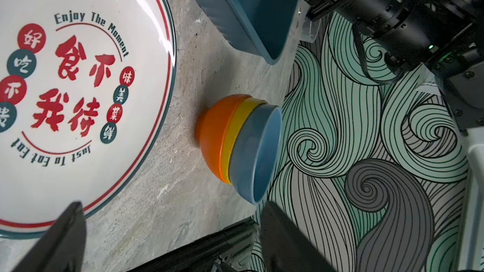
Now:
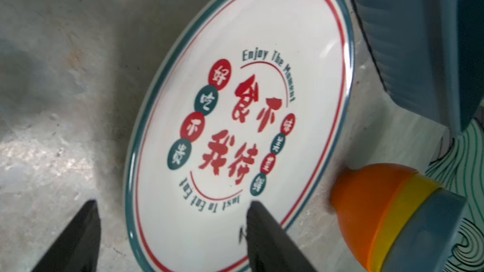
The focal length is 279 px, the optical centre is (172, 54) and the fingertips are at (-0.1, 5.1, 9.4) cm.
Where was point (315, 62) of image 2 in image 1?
[137, 19]
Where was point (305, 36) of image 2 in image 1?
out of view
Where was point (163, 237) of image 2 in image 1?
[3, 196]
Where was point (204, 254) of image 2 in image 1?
[61, 202]
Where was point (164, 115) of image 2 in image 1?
out of view
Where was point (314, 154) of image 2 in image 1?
[157, 98]
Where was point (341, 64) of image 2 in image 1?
[162, 19]
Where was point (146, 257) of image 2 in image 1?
out of view
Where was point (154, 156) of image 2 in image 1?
out of view
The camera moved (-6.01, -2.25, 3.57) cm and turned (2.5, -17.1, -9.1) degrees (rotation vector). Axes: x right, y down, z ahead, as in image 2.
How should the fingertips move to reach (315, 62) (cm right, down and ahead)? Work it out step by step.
In image 1: (137, 19)
Lens distortion: small
Corrected for the turn = (137, 19) rotated by (-2.5, 17.1, 9.1) degrees = (226, 33)
Shift in x = 226 - 315 = -89 px
Pixels from centre = 226 - 172 = 54 px
Depth = (focal length * move right - pixels from centre * move ahead) / shift = (279 * (-6.01) - 54 * 3.57) / (-89) = (-1676.79 - 192.78) / (-89) = -1869.57 / (-89) = 21.0 cm
Right of the camera = (x - centre x) * depth / focal length = (315 - 172) * 21.0 / 279 = 10.8 cm
Down from the camera = (y - centre y) * depth / focal length = (62 - 54) * 21.0 / 279 = 0.6 cm
Offset = (right, down, depth) - fingertips = (10.8, 0.6, 21.0) - (-0.1, 5.1, 9.4) = (10.9, -4.5, 11.6) cm
Between the fingers? no
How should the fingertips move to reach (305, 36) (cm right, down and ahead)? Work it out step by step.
In image 1: out of view, so can't triangulate
Depth ≈ 19.5 cm
Right of the camera = (x - centre x) * depth / focal length = (305 - 172) * 19.5 / 279 = 9.3 cm
Down from the camera = (y - centre y) * depth / focal length = (36 - 54) * 19.5 / 279 = -1.3 cm
Offset = (right, down, depth) - fingertips = (9.3, -1.3, 19.5) - (-0.1, 5.1, 9.4) = (9.4, -6.4, 10.1) cm
Between the fingers? no
